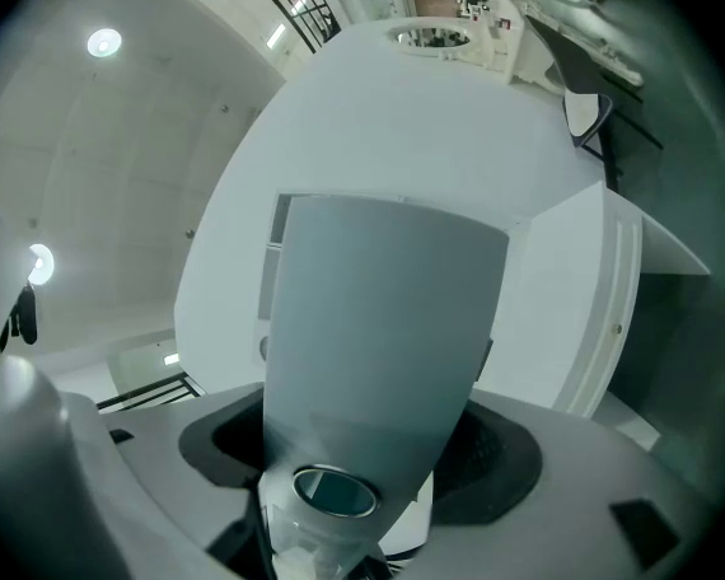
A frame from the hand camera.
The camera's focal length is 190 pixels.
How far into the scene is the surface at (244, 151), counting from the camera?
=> The depth is 123.7 centimeters.
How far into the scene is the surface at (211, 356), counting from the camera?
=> The depth is 145.8 centimeters.
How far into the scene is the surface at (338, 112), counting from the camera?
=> The depth is 92.8 centimeters.
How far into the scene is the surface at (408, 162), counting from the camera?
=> The depth is 80.7 centimeters.
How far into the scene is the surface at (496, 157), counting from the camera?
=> The depth is 65.5 centimeters.
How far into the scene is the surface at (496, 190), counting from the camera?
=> The depth is 67.7 centimeters.
